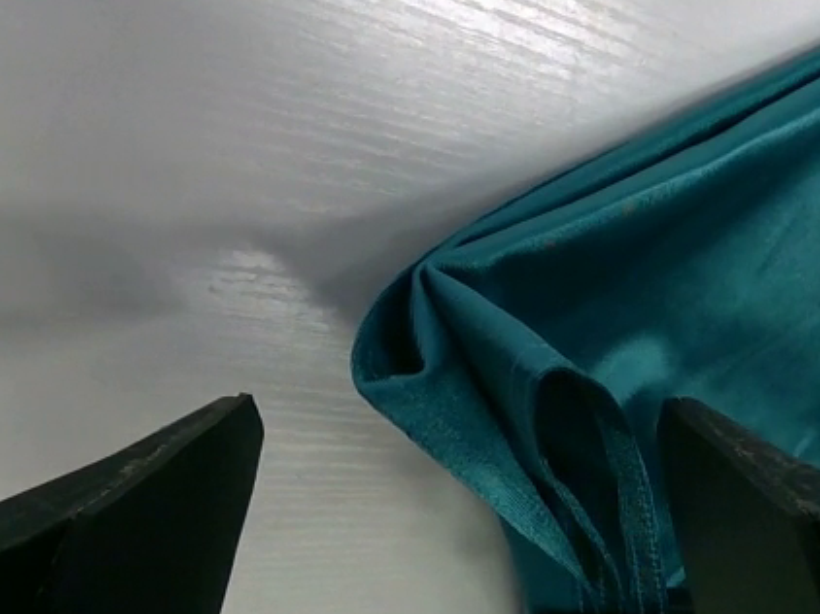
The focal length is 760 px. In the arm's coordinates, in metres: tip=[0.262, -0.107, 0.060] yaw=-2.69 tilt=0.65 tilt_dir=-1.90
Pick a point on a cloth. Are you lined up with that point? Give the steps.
Cloth: at (717, 259)
Going straight down, the gripper lands at: (421, 373)
Offset right in the picture ~ 0.114 m
Offset up in the picture ~ -0.004 m
Picture right, in the arm's axes = (cos(yaw), sin(yaw)) = (cos(-2.69), sin(-2.69)) = (-0.900, -0.436)
Picture up, in the arm's axes = (-sin(yaw), cos(yaw)) = (0.436, -0.900)
Move = offset right * picture right + offset up * picture up = 0.114 * (-0.900, -0.436) + (-0.004) * (0.436, -0.900) = (-0.104, -0.046) m
New position = tip + move = (0.262, -0.107) + (-0.104, -0.046) = (0.158, -0.153) m
Distance to move = sqrt((-0.104)**2 + (-0.046)**2) = 0.114 m
Lined up (within 0.02 m)? 0.114 >= 0.02, so no
